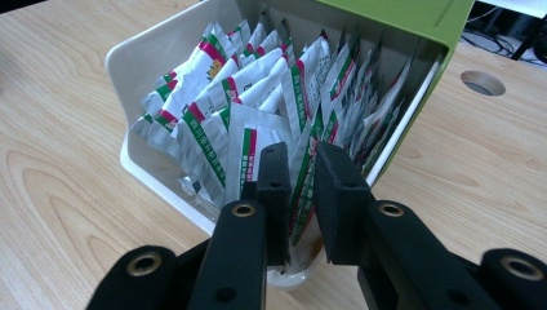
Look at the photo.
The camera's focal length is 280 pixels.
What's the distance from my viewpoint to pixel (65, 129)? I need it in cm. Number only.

25.3

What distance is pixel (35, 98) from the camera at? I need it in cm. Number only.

27.9

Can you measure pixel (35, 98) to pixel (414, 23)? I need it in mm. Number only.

339

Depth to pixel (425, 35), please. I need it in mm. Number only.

131

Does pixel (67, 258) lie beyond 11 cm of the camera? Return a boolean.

True

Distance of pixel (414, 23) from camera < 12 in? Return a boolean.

True

